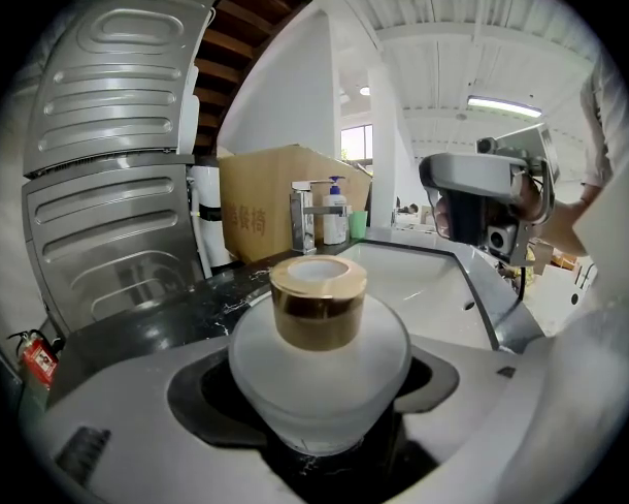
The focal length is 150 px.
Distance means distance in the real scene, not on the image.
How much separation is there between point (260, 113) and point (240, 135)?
37.9 cm

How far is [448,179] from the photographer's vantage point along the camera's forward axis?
0.278 feet

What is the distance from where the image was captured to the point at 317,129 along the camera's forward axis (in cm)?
89.7

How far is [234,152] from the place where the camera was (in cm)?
149.4

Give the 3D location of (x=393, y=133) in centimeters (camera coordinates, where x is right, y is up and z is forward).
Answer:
(81.7, 123.4, 127.7)

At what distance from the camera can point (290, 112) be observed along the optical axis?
95.6 centimetres

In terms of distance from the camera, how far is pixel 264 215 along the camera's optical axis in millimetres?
482

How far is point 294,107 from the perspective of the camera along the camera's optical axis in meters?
0.926

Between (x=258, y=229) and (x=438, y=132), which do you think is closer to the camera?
(x=258, y=229)

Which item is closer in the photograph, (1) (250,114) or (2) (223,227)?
(2) (223,227)

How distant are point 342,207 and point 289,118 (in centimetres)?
120.1

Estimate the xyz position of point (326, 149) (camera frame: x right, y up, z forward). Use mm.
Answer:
(76, 678, 913)

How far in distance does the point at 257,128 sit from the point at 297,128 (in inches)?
21.21

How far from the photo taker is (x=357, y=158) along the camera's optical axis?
13.387 ft

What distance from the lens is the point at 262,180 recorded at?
450 millimetres

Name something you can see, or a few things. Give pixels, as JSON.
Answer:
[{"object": "round frosted bottle", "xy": [320, 349]}, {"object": "metal appliance", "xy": [122, 174]}]

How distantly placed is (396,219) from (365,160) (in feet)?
12.202

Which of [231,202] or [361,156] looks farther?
[361,156]
